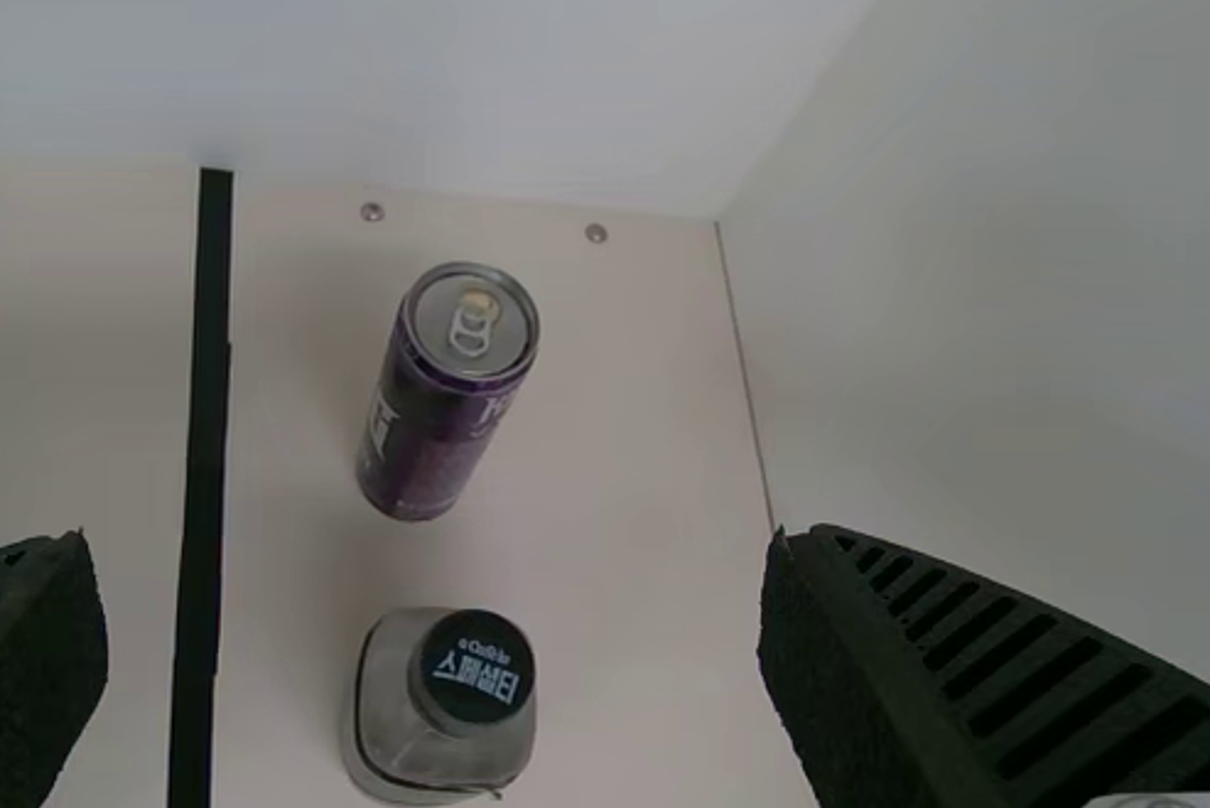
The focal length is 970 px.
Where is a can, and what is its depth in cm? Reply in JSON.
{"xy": [465, 335], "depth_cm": 37.5}
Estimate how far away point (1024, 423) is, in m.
0.389
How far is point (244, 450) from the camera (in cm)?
49.3
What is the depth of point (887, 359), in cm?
46.9
